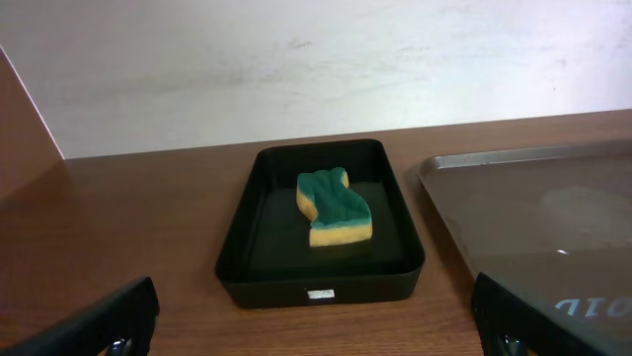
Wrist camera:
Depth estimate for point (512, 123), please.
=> The camera is 589 mm from point (512, 123).
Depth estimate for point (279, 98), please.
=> The camera is 594 mm from point (279, 98).
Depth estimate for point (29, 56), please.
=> The camera is 565 mm from point (29, 56).
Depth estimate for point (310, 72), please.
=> The camera is 570 mm from point (310, 72).
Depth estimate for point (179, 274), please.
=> The camera is 344 mm from point (179, 274).
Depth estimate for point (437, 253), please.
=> The camera is 331 mm from point (437, 253).
